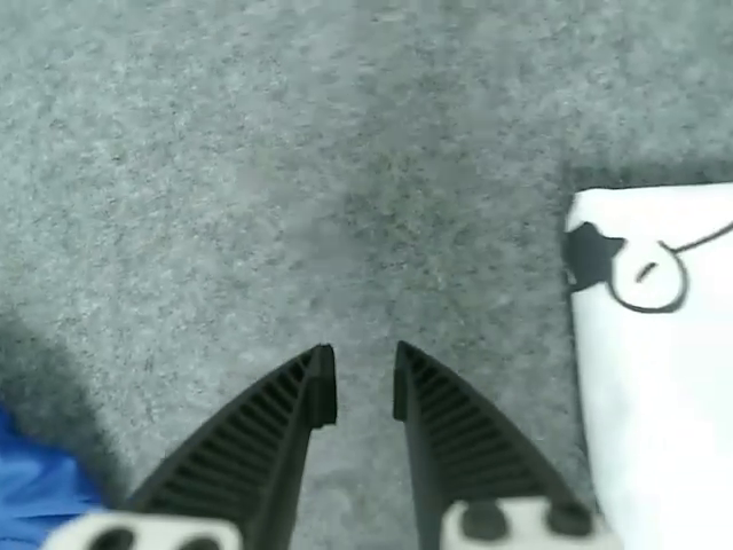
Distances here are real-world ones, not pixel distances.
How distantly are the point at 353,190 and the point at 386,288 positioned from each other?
4.1 cm

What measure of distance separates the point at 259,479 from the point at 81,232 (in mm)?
167

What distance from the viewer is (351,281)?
20.3 cm

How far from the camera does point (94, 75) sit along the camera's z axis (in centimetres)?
21.7

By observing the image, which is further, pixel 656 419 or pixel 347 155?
pixel 347 155

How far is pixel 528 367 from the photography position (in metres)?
0.196

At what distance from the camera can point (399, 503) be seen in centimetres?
19.5

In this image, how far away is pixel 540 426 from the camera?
19.4 centimetres

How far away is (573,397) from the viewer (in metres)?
0.194

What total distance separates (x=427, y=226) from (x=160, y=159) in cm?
11.2

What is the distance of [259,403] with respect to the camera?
0.356ft

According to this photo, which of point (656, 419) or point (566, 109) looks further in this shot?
point (566, 109)

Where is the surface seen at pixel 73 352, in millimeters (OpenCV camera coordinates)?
(-116, 30, 208)

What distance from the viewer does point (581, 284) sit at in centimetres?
19.1

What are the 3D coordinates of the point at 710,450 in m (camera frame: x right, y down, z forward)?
(0.116, 0.058, 0.173)

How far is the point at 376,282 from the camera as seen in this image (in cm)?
20.2

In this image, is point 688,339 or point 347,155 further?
point 347,155

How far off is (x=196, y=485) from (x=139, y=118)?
17.7 centimetres

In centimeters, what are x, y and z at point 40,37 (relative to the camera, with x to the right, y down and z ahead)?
(-13.8, -10.2, 22.1)

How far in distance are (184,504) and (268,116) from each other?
0.166 m

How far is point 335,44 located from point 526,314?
0.435ft
